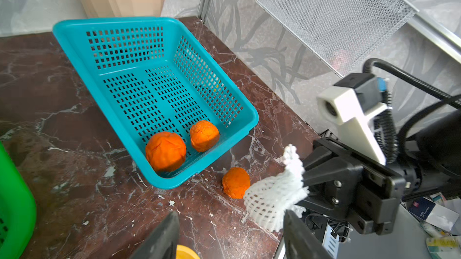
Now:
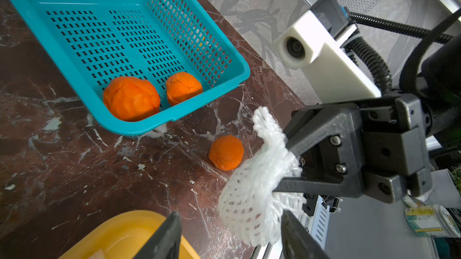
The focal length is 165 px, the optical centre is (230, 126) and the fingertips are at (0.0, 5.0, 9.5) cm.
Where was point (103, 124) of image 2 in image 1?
[147, 178]
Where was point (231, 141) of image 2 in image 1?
[243, 173]
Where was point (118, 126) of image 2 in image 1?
[158, 182]
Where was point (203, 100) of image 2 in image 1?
[221, 152]
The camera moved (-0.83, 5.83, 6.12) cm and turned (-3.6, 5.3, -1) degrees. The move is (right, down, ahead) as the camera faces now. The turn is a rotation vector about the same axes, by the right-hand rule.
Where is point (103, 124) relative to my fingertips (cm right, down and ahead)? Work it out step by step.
Match in image 1: (147, 178)
Lens distortion: small, but non-square pixels can throw off triangulation
Estimated depth ≈ 15.7 cm
Right of the camera = (x - centre x) · depth / focal length = (103 - 230) · 15.7 / 165 = -12.1 cm
Down from the camera = (y - centre y) · depth / focal length = (124 - 126) · 15.7 / 165 = -0.2 cm
Offset = (right, down, depth) - fingertips = (-12.1, -0.2, 15.7) - (0.0, 5.0, 9.5) = (-12.1, -5.2, 6.2) cm
Between the fingers? no
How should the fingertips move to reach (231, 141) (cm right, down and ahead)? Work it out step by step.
Match in image 1: (243, 173)
Lens distortion: small, but non-square pixels can throw off triangulation
Estimated depth ≈ 28.3 cm
Right of the camera ≈ 0.3 cm
Down from the camera ≈ 2.4 cm
Offset = (right, down, depth) - fingertips = (0.3, 2.4, 28.3) - (0.0, 5.0, 9.5) = (0.3, -2.6, 18.8) cm
Between the fingers? no
